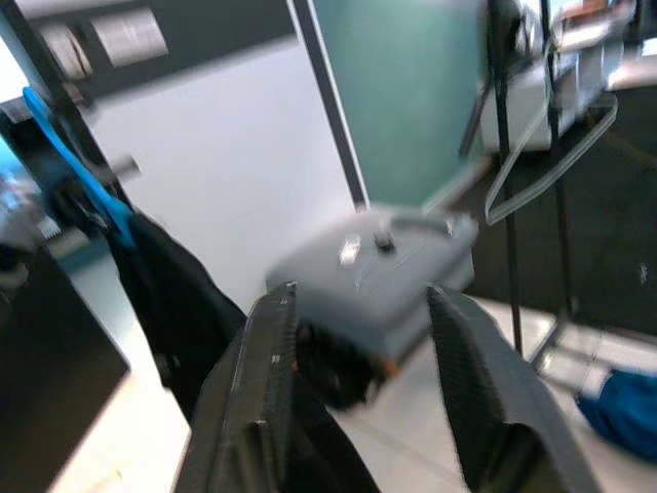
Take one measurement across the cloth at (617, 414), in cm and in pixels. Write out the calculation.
True size ~ 15.5 cm
Opposite edges: (617, 370), (617, 444)
Size in the image = 444 - 370 = 74 px
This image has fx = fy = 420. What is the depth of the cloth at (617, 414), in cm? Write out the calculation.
Distance = focal length * true size / size in the image = 420 * 15.5 / 74 = 88.0 cm
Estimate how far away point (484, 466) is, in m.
0.071
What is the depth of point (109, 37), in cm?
105.2
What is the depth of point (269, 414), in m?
0.070
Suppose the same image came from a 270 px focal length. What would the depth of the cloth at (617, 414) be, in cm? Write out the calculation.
Distance = focal length * true size / size in the image = 270 * 15.5 / 74 = 56.6 cm
